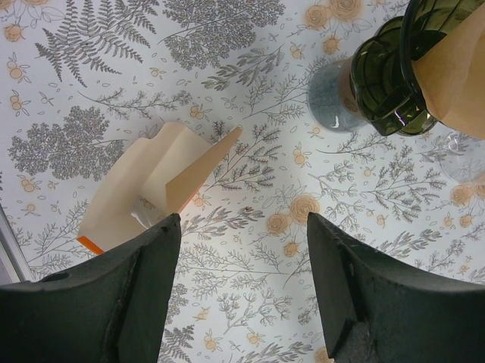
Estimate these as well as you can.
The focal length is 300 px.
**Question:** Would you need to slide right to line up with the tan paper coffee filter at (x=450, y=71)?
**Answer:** Yes.

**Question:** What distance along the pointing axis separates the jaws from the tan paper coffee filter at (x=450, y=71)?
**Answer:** 5.7 cm.

